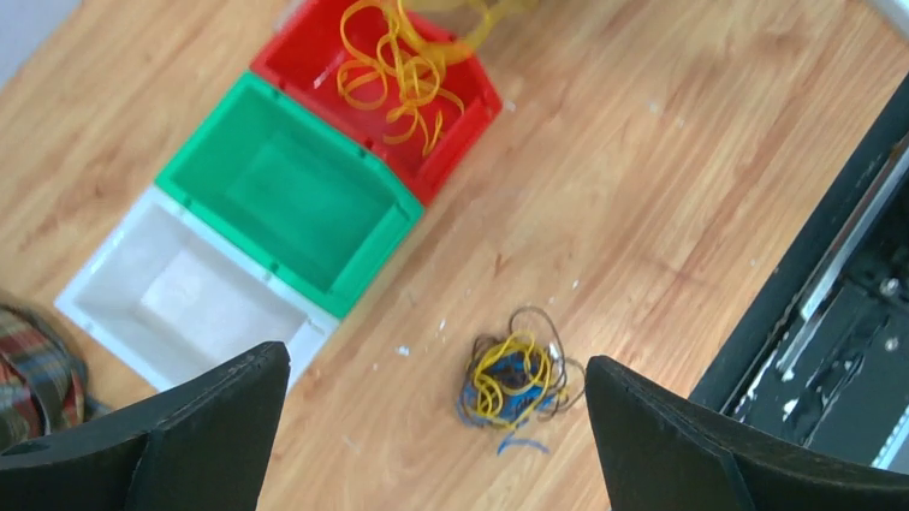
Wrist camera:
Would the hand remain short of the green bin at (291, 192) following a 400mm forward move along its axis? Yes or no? no
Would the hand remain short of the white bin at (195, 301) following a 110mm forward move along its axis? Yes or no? yes
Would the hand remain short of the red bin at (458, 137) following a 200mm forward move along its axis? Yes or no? yes
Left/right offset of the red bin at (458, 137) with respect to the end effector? right: 0.013m
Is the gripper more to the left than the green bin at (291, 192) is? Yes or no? no
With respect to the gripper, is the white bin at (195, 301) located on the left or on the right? left
